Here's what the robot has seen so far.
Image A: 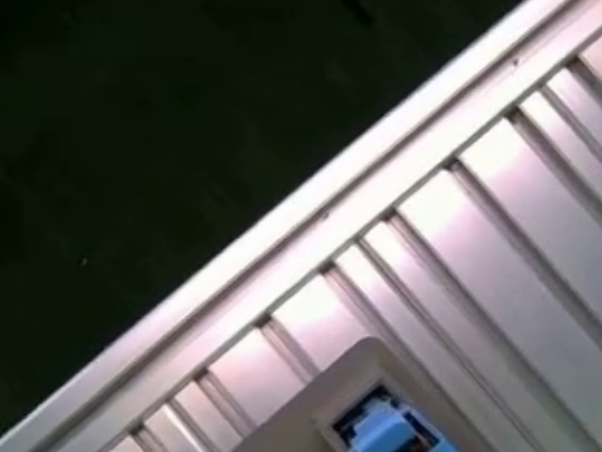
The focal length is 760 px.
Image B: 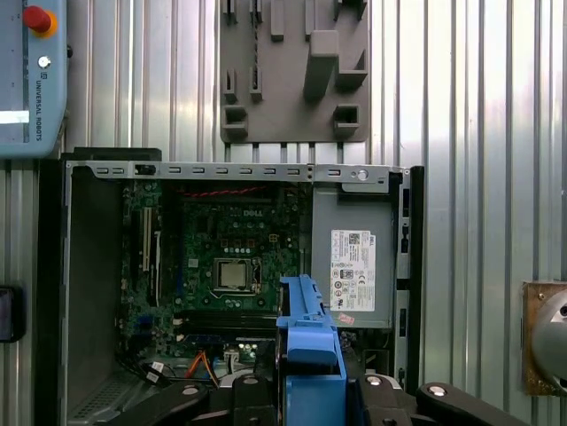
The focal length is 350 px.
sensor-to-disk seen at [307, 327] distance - 5.6 inches
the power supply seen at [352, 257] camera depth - 13.2 inches
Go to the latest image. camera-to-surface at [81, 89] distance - 19.5 inches
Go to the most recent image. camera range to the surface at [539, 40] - 19.2 inches
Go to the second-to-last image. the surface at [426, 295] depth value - 14.2 inches
